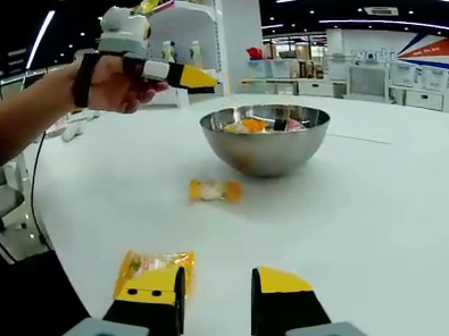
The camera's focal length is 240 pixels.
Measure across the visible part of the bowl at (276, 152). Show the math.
Physical size ≈ 15.4 cm
Opposite edges: (208, 140), (322, 140)
Size in the image = 322 − 208 = 114 px
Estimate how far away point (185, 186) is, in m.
0.36
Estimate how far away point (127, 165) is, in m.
0.47
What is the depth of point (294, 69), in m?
2.48
